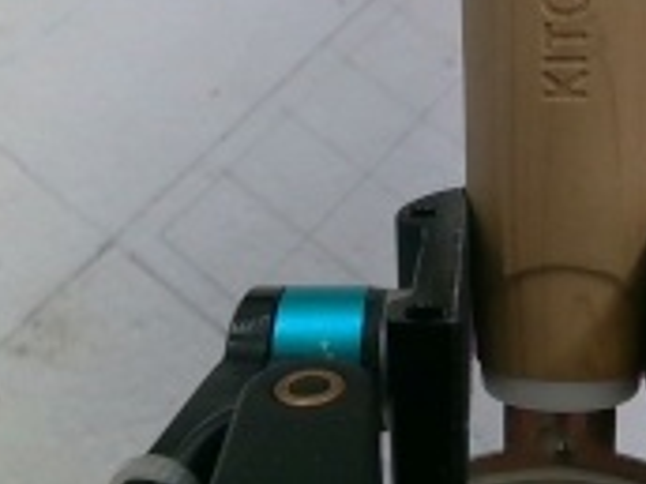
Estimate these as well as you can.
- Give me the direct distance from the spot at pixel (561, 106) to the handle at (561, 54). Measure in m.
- 0.006 m.
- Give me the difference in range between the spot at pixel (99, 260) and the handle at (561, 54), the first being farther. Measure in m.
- 0.096 m.
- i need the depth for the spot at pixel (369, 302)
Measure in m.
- 0.082 m.
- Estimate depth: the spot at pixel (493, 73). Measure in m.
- 0.086 m.
